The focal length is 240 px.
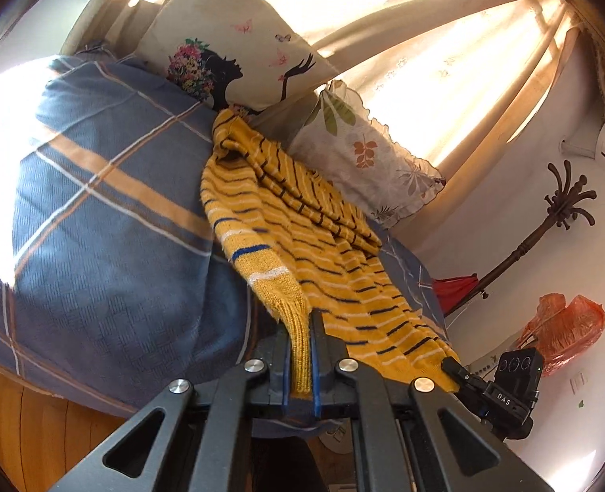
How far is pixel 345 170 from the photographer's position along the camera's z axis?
60.6 centimetres

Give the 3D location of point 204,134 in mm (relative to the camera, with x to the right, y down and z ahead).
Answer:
(-165, -190, 359)

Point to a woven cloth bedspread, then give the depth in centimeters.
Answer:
(104, 232), 14.3 centimeters

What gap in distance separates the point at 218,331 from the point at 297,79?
18.36 inches

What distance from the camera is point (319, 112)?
50.6cm

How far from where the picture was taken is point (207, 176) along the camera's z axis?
274 mm

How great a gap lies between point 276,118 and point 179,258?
0.501 metres

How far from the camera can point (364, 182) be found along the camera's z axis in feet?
2.082

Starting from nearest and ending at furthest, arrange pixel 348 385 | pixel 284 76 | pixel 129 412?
1. pixel 348 385
2. pixel 129 412
3. pixel 284 76

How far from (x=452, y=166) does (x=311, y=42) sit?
577 mm

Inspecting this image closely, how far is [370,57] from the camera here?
440 millimetres

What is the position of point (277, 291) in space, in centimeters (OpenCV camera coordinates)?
(-1.3, 2.3, 12.3)

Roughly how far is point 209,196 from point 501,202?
1.240m

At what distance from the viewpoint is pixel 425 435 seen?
0.043 meters

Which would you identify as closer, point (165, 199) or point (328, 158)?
point (165, 199)

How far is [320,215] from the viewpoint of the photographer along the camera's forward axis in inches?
16.81

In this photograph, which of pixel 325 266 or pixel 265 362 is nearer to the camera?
pixel 265 362

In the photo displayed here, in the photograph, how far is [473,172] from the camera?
673 millimetres
